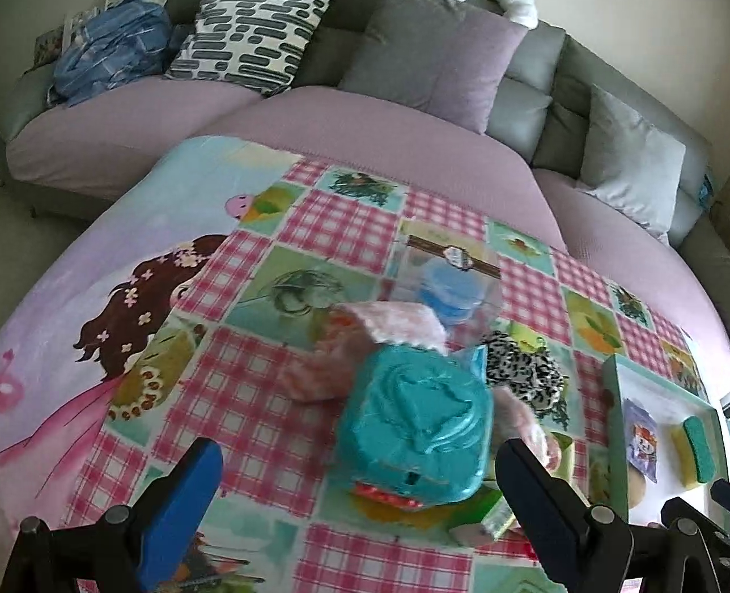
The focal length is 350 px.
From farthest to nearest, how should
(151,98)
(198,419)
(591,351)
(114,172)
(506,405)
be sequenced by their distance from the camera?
(151,98) → (114,172) → (591,351) → (198,419) → (506,405)

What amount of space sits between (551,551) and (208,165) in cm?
53.2

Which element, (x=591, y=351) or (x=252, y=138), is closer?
(x=591, y=351)

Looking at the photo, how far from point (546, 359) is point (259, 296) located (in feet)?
0.86

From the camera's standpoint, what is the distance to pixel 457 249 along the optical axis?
12.66 inches

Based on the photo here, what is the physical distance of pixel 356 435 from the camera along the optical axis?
0.519 feet

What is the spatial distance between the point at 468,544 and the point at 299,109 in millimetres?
812

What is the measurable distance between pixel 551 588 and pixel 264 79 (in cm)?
115.5

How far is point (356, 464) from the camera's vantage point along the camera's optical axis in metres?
0.15

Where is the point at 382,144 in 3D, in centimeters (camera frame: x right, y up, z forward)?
(3.5, 29.2, 62.4)

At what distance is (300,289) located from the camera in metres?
0.33

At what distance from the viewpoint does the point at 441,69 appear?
29.76 inches

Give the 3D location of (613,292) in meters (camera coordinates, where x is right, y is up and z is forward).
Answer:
(0.425, 0.022, 0.487)

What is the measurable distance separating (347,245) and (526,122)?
888 mm

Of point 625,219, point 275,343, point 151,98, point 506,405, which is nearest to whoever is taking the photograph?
point 506,405

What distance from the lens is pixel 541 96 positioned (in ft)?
2.90

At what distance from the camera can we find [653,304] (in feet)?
1.77

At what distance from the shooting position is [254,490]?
19.7 cm

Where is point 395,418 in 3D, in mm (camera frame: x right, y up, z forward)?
(15, -61, 166)

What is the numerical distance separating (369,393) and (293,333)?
133mm

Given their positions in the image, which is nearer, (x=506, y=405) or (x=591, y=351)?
(x=506, y=405)

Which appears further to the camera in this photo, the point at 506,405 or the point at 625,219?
the point at 625,219

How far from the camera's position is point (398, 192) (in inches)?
19.43
